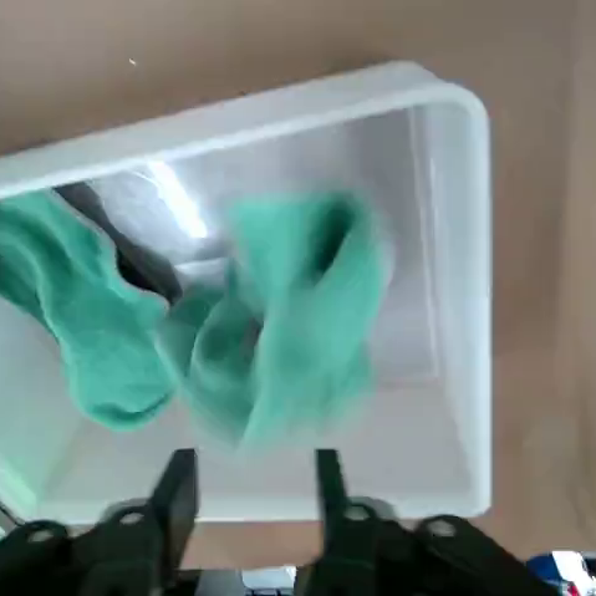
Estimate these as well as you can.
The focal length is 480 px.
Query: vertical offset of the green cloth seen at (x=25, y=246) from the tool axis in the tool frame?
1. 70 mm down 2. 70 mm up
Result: 2
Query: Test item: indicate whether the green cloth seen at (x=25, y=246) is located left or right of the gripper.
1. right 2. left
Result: 2
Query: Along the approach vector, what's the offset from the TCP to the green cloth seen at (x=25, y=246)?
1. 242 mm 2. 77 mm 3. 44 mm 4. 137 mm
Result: 4
